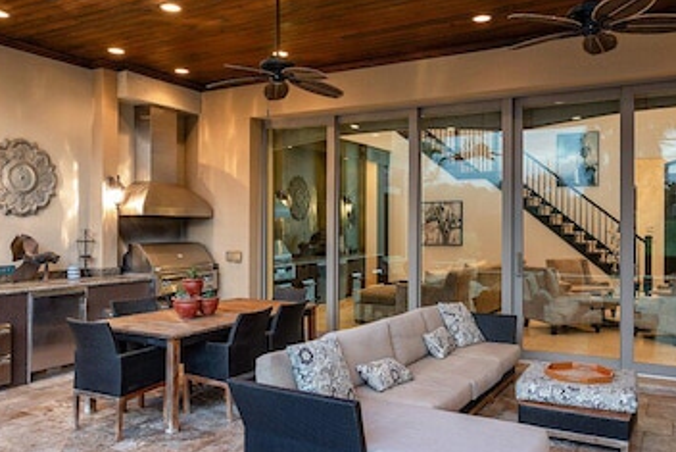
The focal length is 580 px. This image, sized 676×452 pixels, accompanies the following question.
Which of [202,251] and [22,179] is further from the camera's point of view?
[202,251]

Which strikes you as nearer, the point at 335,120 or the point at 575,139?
the point at 575,139

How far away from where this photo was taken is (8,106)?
249 inches

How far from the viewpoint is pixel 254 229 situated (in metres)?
7.75

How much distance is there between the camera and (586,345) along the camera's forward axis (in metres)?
5.82

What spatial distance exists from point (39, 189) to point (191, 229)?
6.96 feet

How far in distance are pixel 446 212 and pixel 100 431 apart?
13.4 feet

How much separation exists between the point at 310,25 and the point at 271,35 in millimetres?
589

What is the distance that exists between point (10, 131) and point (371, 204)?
4020 mm

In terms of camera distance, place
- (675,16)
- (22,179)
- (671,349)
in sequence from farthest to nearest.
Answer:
(22,179), (671,349), (675,16)

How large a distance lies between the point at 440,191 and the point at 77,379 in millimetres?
4130

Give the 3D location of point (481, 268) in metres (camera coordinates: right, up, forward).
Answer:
(1.61, -0.47, 6.38)

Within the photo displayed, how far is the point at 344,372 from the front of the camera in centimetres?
364

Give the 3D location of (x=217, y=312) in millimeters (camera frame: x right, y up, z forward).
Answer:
(-1045, -766, 5205)

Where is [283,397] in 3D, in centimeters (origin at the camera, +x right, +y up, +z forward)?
(-27, -87, 296)

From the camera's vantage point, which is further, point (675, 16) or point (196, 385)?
point (196, 385)

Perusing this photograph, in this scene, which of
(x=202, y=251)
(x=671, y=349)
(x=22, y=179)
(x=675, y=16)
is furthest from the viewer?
(x=202, y=251)

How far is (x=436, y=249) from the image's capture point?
6.67 m

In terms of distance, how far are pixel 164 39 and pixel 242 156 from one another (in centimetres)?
198

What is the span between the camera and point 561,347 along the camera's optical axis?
594cm

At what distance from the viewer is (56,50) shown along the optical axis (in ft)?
21.7

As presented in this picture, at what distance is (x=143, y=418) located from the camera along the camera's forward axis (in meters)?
4.66

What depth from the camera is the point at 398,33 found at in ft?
19.1
